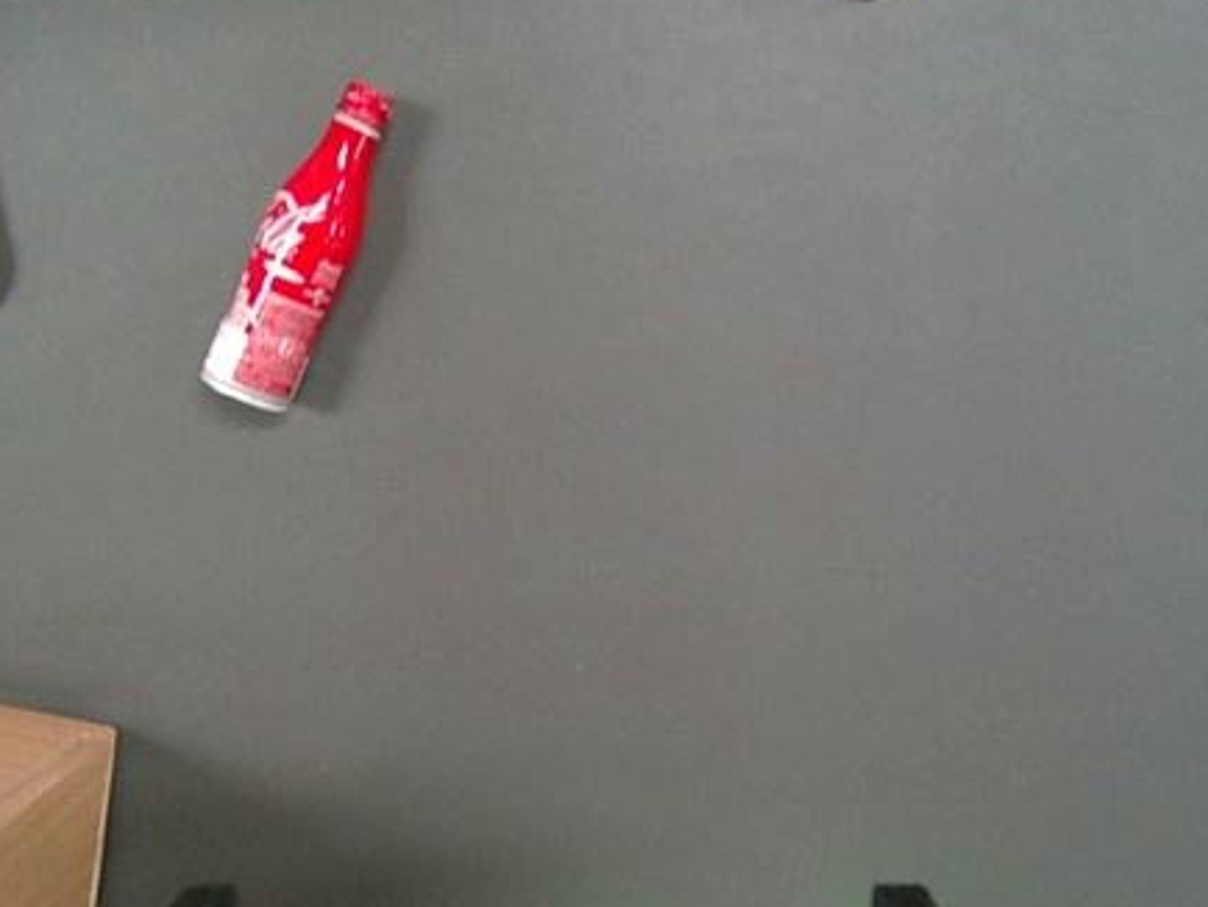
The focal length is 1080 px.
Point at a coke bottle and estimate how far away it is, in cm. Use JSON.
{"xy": [310, 232], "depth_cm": 58.6}
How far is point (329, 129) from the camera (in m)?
0.590
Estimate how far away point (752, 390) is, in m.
0.658
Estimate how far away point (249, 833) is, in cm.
70.0
